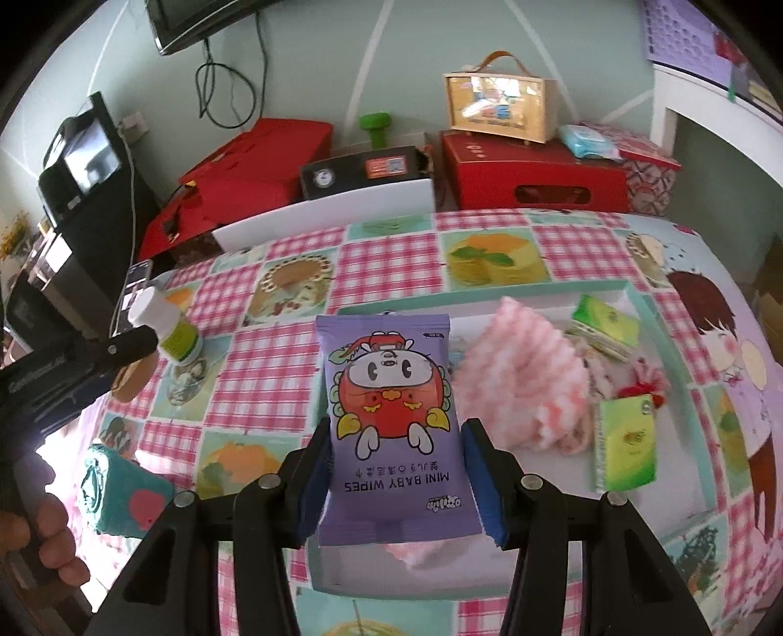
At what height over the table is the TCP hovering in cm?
The tips are 9.0 cm up.
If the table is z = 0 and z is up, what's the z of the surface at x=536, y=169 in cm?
Its height is 2.4 cm.
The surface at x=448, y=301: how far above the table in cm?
Its height is 2.1 cm.
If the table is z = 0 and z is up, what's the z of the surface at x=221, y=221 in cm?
Its height is 4.2 cm.
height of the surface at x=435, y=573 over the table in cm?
It's 0.0 cm up.
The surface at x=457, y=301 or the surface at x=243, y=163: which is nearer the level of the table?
The surface at x=457, y=301 is lower.
